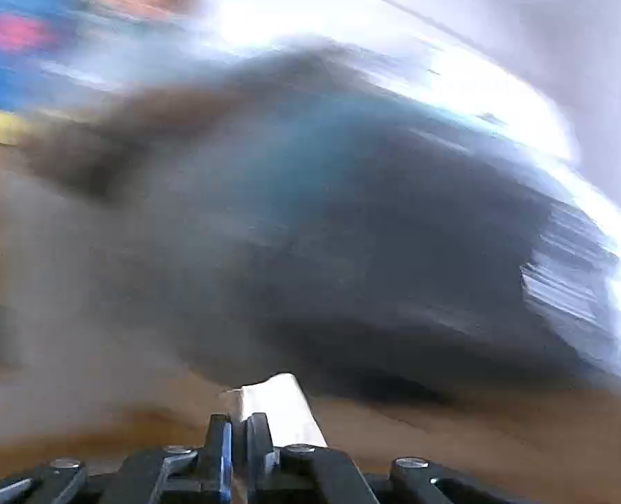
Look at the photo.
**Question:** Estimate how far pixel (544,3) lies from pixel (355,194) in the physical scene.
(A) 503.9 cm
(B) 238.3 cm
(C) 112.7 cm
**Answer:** B

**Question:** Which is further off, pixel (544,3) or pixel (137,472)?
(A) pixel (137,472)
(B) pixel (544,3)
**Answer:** B

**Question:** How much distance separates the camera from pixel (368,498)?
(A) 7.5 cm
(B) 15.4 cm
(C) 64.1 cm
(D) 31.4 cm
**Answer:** A

